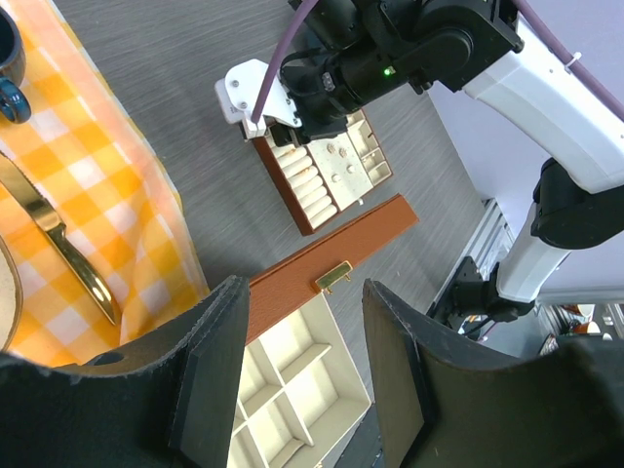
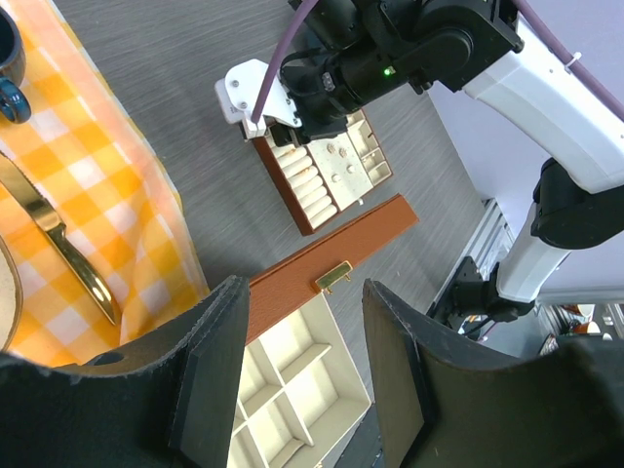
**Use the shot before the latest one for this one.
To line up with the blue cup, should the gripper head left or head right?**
left

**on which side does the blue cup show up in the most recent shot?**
left

